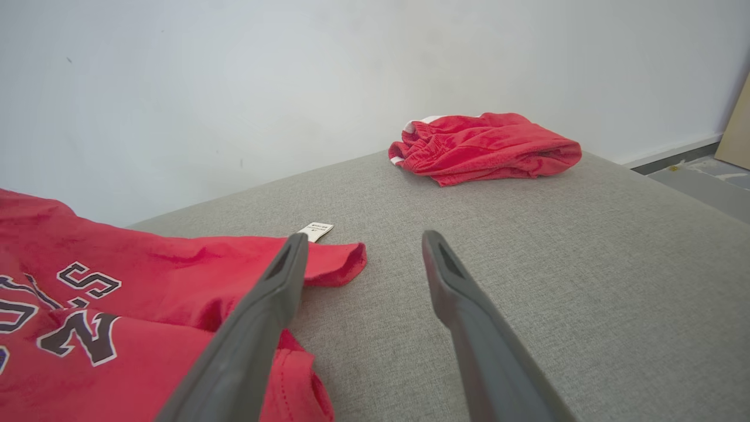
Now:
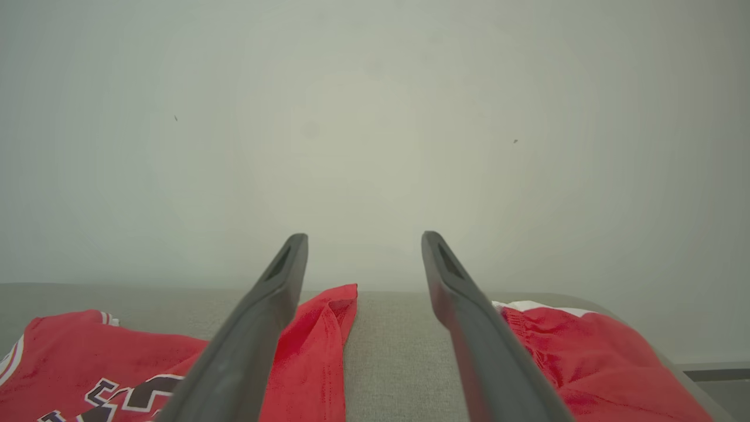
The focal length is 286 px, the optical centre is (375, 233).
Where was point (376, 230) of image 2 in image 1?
[301, 122]
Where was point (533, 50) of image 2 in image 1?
out of view
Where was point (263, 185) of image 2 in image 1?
[175, 105]
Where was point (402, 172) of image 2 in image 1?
[307, 55]
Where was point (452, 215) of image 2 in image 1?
[366, 90]
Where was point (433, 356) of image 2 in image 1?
[362, 181]
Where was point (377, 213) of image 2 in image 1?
[297, 105]
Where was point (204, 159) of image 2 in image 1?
[105, 92]
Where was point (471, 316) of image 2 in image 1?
on the gripper
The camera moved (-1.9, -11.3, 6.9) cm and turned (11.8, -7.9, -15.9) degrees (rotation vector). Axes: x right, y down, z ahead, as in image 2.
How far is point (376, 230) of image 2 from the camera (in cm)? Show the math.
Match in image 1: (301, 122)
Lens distortion: small
Without the rotation = (301, 122) rotated by (-11.8, 7.9, 15.9) degrees = (367, 177)
Parallax in y = 177 - 230 = -53 px
Pixels from centre = 177 - 233 = -56 px
Depth = (focal length · move down - pixels from centre · move ahead) / parallax = (286 · (-11.3) - (-56) · 6.9) / (-53) = (-3231.8 - (-386.4)) / (-53) = -2845.4 / (-53) = 53.7 cm
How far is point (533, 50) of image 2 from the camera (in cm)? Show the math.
Match in image 1: out of view, so can't triangulate
Estimated depth ≈ 43.4 cm
